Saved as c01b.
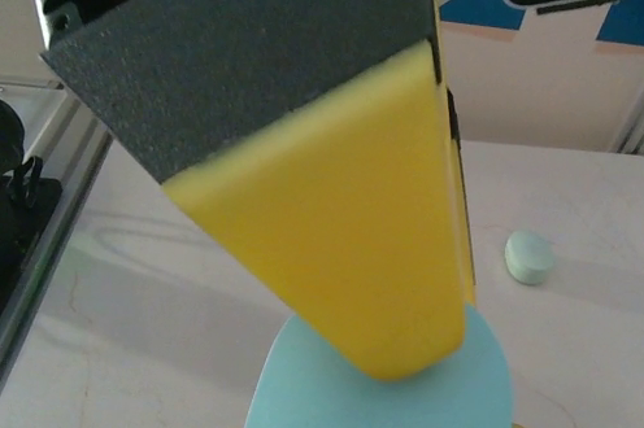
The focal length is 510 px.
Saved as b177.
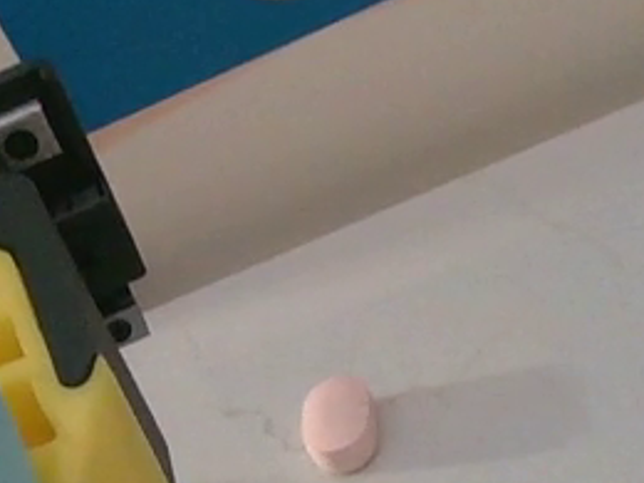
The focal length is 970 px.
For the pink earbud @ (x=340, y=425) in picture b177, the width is 4.4 centimetres.
